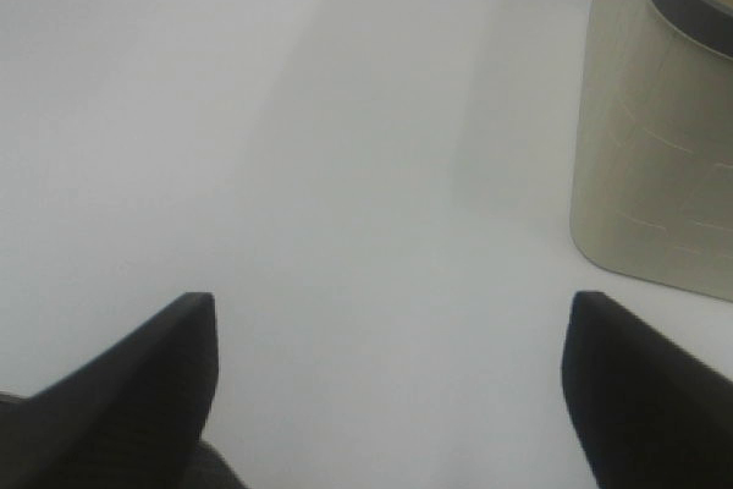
Q: How much further along its pointing direction must the tool tip go to reach the level of the beige bin @ 684,138 (inches)? Digits only.
A: 7.6
